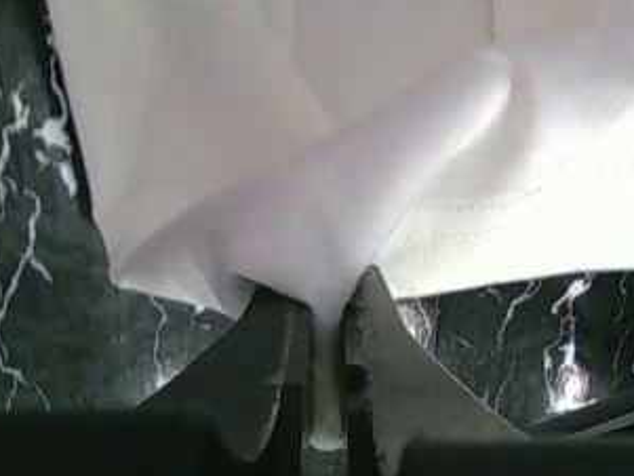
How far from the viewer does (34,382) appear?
0.967 feet

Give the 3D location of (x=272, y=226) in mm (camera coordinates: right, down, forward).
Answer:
(-7, -2, 125)

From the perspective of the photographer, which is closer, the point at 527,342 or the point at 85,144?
the point at 85,144

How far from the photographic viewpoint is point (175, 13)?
0.248 metres

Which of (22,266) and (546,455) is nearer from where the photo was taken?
(546,455)

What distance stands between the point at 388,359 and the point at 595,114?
8.6cm

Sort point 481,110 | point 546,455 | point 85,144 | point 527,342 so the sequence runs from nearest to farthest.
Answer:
1. point 546,455
2. point 481,110
3. point 85,144
4. point 527,342

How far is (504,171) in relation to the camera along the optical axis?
0.156 m

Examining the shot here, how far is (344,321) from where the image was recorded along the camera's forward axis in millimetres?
114

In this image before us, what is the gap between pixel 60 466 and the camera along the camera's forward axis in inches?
1.34

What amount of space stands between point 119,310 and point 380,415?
0.748 feet

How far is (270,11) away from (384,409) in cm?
20.0

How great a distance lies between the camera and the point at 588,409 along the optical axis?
1.424ft

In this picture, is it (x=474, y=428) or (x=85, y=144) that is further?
(x=85, y=144)

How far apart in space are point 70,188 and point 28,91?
3.5 cm

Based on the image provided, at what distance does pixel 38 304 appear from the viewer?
0.280 metres

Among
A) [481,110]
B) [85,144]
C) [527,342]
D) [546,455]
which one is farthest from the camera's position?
[527,342]

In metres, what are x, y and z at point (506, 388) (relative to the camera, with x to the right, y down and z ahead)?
(0.091, 0.072, 0.399)

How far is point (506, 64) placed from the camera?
0.151m

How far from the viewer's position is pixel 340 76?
27.8cm

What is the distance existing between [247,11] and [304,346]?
0.579ft

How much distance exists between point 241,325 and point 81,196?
0.175 m

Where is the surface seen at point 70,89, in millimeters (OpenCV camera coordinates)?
(-74, -45, 248)
